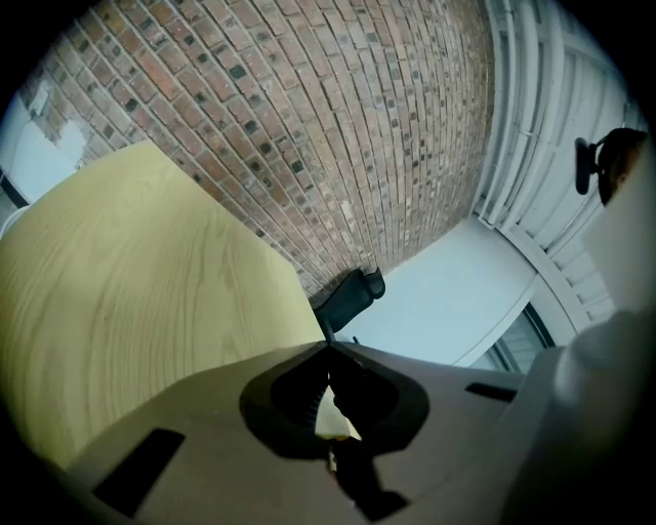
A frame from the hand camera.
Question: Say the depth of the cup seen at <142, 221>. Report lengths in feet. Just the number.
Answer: Not in frame.

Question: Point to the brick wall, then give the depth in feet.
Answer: <306, 123>, 1.4 feet

